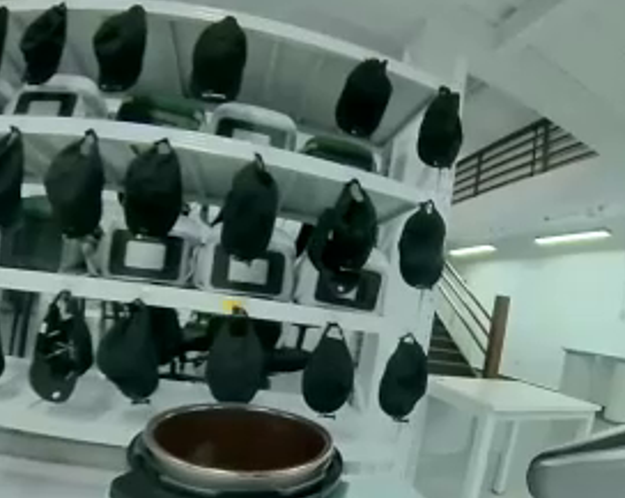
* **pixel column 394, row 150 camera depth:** 1689 millimeters
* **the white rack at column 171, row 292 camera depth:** 907 millimeters
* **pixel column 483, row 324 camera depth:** 4479 millimeters
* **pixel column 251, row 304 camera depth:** 941 millimeters
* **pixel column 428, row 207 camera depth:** 1034 millimeters
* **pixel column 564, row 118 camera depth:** 2138 millimeters
